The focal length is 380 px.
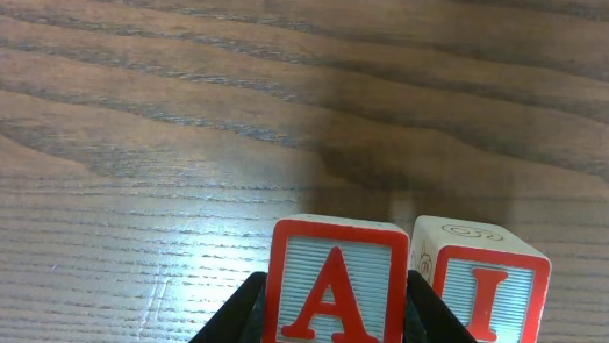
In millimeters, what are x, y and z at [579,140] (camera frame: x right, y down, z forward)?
(90, -10, 116)

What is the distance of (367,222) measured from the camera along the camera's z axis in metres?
0.089

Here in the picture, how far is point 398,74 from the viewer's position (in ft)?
0.390

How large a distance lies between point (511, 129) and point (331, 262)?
0.260 ft

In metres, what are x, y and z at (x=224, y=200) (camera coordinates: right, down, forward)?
(-0.027, 0.010, 0.130)

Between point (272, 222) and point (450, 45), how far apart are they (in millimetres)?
82

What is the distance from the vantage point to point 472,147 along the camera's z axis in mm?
120

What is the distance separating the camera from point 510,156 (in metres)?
0.119

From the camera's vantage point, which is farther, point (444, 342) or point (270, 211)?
point (270, 211)

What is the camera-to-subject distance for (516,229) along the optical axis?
122mm

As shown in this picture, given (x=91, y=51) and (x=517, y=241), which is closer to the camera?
(x=517, y=241)

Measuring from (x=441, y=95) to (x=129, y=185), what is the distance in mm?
108

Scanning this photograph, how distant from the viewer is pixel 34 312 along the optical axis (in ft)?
0.465

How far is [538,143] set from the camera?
0.386 feet

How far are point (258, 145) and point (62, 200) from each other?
0.071 m

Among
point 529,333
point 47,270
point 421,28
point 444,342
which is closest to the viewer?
point 444,342

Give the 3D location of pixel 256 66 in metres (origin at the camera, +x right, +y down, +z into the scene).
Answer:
(-0.015, -0.034, 0.123)

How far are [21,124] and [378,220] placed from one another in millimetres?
125

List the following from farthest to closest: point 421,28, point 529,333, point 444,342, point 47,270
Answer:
point 47,270
point 421,28
point 529,333
point 444,342

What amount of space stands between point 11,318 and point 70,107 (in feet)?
0.260

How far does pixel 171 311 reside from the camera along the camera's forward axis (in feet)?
0.450

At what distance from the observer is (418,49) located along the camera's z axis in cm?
11.7

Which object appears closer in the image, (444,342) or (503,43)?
(444,342)
